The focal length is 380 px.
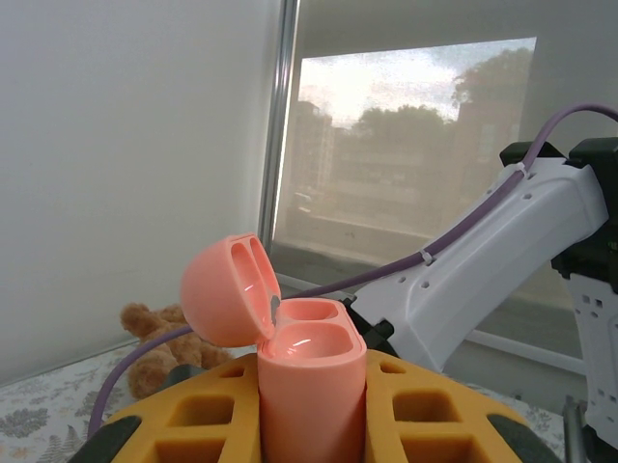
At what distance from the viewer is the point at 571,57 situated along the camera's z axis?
0.701 metres

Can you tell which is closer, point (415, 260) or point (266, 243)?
point (415, 260)

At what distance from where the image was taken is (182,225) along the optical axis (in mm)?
853

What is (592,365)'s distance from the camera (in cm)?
34.3

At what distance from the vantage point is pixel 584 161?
250mm

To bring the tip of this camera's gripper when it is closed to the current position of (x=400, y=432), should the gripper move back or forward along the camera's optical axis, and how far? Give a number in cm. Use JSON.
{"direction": "back", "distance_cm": 3.3}

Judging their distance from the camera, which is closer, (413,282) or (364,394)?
(364,394)

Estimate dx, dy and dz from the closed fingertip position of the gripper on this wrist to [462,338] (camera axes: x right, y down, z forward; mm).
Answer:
(104, 37, 161)

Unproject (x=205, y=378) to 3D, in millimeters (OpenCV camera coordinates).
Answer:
(-20, 30, 77)

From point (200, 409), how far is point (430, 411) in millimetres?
43

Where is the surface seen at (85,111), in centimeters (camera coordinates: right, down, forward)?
(-37.4, -20.5, 64.2)

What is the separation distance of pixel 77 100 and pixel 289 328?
71.1cm

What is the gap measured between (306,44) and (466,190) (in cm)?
55.2

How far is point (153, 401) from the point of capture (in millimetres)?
69

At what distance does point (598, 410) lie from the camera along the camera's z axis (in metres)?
0.365

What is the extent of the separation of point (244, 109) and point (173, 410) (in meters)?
0.946

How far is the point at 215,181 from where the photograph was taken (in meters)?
0.911

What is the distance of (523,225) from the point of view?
0.247 meters

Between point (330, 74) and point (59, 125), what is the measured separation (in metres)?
0.615

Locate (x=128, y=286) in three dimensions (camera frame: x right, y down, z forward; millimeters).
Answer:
(-358, 113, 770)

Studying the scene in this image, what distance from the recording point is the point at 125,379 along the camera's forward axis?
607mm

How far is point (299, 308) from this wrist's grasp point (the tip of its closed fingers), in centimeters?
1.6

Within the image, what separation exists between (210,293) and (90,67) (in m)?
0.728

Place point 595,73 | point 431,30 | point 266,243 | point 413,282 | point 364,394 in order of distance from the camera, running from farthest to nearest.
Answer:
point 266,243
point 431,30
point 595,73
point 413,282
point 364,394

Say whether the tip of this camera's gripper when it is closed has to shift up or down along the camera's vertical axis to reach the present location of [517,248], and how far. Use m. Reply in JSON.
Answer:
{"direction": "up", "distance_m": 0.024}

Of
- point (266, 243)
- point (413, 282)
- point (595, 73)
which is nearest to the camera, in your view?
point (413, 282)

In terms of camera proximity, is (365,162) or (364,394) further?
(365,162)
